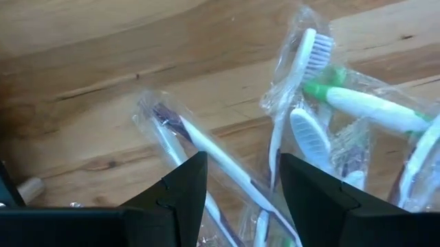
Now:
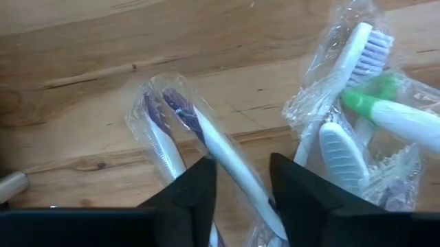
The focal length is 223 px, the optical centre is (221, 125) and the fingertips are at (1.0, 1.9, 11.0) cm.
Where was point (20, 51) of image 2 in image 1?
[33, 69]
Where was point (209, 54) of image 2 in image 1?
[200, 61]
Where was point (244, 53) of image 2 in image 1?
[229, 58]
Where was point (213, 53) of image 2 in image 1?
[204, 60]
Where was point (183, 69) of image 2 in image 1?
[179, 75]
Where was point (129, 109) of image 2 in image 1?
[137, 112]
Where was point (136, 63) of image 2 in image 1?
[139, 72]
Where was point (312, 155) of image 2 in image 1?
[285, 135]
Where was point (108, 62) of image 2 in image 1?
[114, 73]
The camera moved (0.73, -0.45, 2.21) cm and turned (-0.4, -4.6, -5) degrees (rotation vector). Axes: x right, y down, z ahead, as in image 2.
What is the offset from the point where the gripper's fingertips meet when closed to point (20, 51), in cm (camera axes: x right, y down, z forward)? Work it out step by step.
Same point in image 1: (33, 69)
Lens distortion: small
Corrected for the turn = (33, 69) rotated by (0.4, 4.6, 5) degrees = (67, 56)
Parallax in x = 67 − 20 = 47 px
Pixels from centre = 67 − 221 = -154 px
Depth = (focal length × move right − pixels from centre × move ahead) ÷ parallax = (223 × 0.73 − (-154) × 2.21) ÷ 47 = (162.79 − (-340.34)) ÷ 47 = 503.13 ÷ 47 = 10.7 cm
Right of the camera ≈ -9.8 cm
Down from the camera ≈ -3.6 cm
From the fingertips = (right, down, depth) − fingertips = (-9.8, -3.6, 10.7) − (1.0, 1.9, 11.0) = (-10.8, -5.5, -0.3) cm
Between the fingers? no
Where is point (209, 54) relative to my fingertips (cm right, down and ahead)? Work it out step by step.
Same point in image 1: (200, 61)
Lens distortion: small
Corrected for the turn = (200, 61) rotated by (0.4, 4.6, 5) degrees = (224, 59)
Parallax in x = 224 − 209 = 15 px
Pixels from centre = 224 − 221 = 3 px
Depth = (focal length × move right − pixels from centre × move ahead) ÷ parallax = (223 × 0.73 − 3 × 2.21) ÷ 15 = (162.79 − 6.63) ÷ 15 = 156.16 ÷ 15 = 10.4 cm
Right of the camera = (x − centre x) × depth ÷ focal length = (209 − 221) × 10.4 ÷ 223 = -0.6 cm
Down from the camera = (y − centre y) × depth ÷ focal length = (54 − 125) × 10.4 ÷ 223 = -3.3 cm
From the fingertips = (right, down, depth) − fingertips = (-0.6, -3.3, 10.4) − (1.0, 1.9, 11.0) = (-1.6, -5.2, -0.6) cm
Between the fingers? no
